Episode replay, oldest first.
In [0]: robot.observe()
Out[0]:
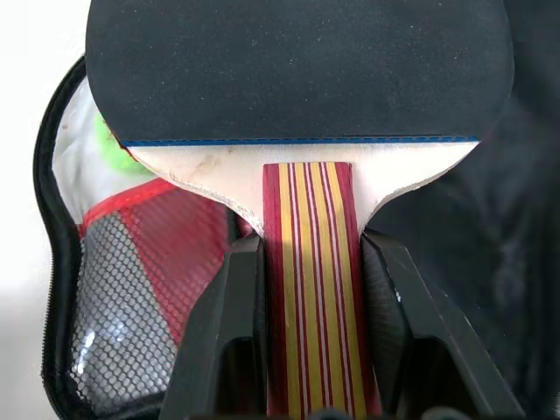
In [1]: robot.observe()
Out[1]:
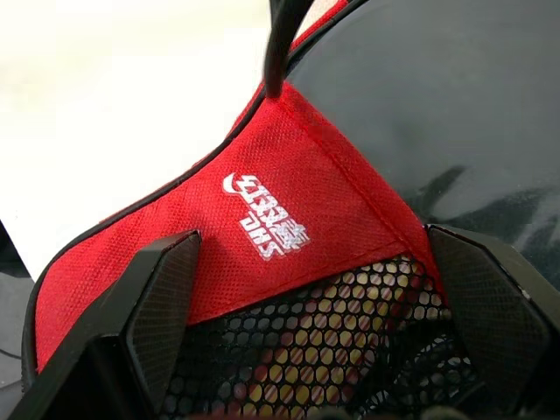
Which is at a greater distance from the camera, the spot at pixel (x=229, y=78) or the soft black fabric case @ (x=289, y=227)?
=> spot at pixel (x=229, y=78)
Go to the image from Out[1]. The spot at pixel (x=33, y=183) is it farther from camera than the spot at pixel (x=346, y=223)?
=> yes
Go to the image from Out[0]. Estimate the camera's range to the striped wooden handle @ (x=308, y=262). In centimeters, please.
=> 8.1
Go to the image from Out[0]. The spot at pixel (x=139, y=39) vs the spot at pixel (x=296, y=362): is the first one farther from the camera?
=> yes
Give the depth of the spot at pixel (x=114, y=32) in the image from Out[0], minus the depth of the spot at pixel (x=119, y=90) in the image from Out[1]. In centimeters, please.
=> -5.6
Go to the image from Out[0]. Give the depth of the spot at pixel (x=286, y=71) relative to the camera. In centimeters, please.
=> 10.5
